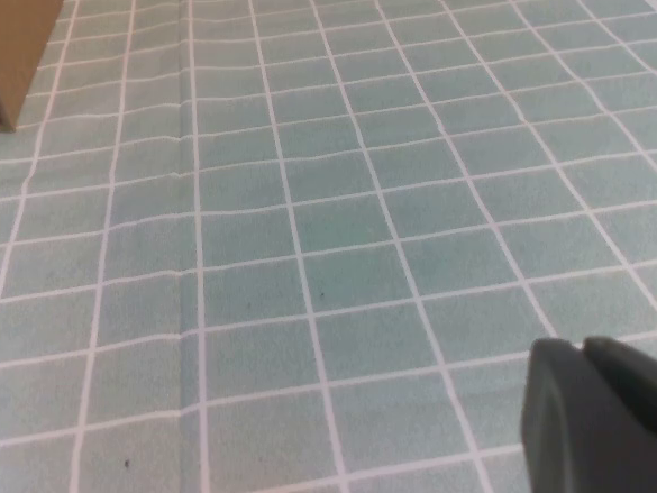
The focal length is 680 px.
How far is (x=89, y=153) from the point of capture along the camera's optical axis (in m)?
0.399

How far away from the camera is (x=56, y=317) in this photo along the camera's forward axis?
1.001 ft

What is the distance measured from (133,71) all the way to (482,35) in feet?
0.796

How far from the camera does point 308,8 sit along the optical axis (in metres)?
0.527

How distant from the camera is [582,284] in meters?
0.303

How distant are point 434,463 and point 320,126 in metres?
0.226

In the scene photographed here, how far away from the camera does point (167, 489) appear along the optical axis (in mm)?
240

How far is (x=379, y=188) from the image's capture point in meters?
0.361

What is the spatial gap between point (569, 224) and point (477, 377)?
0.107 m

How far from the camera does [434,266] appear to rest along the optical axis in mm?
316

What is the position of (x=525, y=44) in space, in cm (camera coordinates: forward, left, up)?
(46.5, -13.2, 13.6)

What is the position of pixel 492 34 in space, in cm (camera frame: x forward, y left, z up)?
(47.9, -11.3, 14.7)

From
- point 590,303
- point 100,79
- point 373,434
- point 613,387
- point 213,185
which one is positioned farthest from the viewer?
point 100,79

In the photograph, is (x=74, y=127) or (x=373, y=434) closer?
(x=373, y=434)

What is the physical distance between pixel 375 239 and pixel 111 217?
0.139m

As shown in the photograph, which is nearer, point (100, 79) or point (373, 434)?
point (373, 434)

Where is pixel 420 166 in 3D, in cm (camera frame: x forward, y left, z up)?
(37.2, -5.0, 4.4)

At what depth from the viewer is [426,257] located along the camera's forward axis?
1.051 feet

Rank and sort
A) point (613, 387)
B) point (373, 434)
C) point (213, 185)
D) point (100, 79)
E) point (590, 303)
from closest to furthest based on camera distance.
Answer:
point (613, 387)
point (373, 434)
point (590, 303)
point (213, 185)
point (100, 79)

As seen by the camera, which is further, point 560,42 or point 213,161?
point 560,42

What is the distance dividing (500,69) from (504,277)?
18.9 cm

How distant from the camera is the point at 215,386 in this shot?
0.271 metres

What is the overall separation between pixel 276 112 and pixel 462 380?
22.0 centimetres
